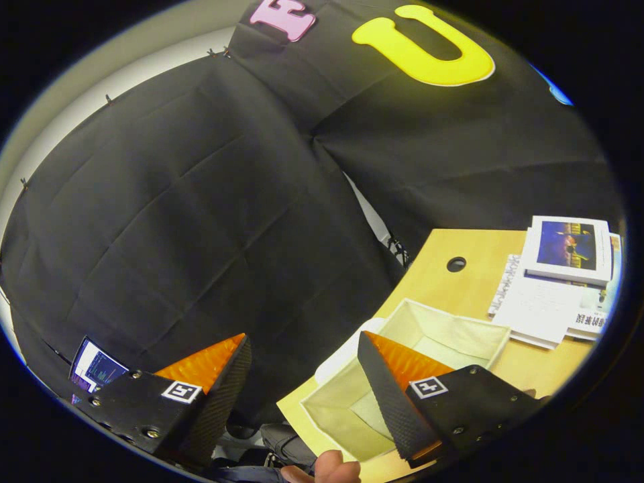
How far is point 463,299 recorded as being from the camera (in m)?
0.424

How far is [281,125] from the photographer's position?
791 millimetres

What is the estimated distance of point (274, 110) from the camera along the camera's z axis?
769mm

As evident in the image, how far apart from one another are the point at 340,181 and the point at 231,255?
1.883 feet

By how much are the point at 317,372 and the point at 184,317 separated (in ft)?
1.785

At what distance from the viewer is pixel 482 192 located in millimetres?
498

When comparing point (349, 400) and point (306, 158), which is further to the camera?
point (306, 158)

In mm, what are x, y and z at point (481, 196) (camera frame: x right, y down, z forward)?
(469, -156, 508)

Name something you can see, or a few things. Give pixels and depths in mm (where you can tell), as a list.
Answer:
- small screen [96, 366]
- wooden bench [472, 281]: 442 mm

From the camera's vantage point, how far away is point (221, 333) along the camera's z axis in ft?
2.399

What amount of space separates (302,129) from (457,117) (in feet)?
2.111

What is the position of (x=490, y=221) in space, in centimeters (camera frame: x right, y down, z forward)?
(52.0, -7.8, 53.1)

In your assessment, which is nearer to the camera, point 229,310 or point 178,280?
point 178,280

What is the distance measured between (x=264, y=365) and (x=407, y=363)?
3.151 ft

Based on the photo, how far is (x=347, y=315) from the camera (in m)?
0.982

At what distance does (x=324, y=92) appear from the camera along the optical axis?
0.615m

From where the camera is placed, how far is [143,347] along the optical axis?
573 mm

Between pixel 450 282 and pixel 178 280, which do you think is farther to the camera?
pixel 178 280
